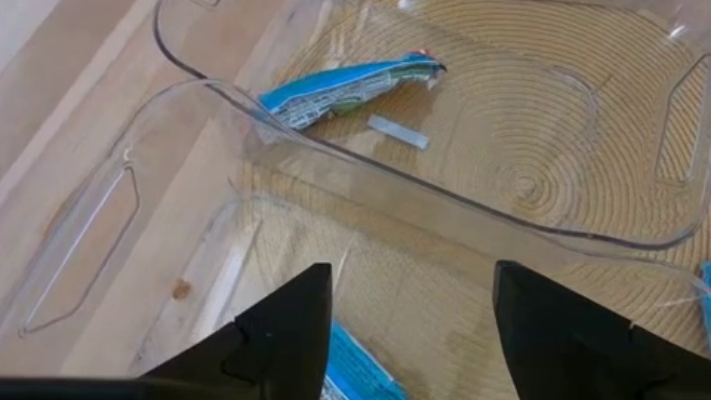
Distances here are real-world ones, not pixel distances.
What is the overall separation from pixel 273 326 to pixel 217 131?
26.2 cm

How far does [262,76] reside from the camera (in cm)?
32.9

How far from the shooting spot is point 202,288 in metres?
0.280

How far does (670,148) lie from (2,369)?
43.7 centimetres

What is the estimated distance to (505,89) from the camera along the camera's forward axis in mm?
334

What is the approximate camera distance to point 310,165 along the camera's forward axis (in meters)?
0.308

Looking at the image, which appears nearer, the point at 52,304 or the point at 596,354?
the point at 596,354

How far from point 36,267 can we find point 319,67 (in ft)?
0.709

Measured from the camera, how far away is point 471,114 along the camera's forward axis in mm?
326

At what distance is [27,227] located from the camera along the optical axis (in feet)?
0.939

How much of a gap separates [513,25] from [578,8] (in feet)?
0.186

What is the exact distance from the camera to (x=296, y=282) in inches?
3.66

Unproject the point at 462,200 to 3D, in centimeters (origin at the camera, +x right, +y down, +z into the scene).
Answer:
(5.8, 0.0, 26.0)

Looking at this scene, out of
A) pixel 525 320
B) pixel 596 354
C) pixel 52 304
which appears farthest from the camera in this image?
pixel 52 304

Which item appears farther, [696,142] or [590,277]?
[696,142]

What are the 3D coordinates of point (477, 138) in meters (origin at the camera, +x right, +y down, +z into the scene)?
(0.082, -0.041, 0.320)

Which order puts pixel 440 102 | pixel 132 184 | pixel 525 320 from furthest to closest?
pixel 440 102, pixel 132 184, pixel 525 320

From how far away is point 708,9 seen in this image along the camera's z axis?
1.228 feet

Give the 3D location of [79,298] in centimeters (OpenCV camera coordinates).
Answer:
(-16.0, 5.7, 27.5)

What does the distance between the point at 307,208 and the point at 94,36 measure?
198mm

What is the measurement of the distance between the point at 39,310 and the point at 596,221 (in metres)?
0.341

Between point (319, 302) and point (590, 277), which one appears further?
point (590, 277)

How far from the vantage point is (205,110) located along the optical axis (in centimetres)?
31.8
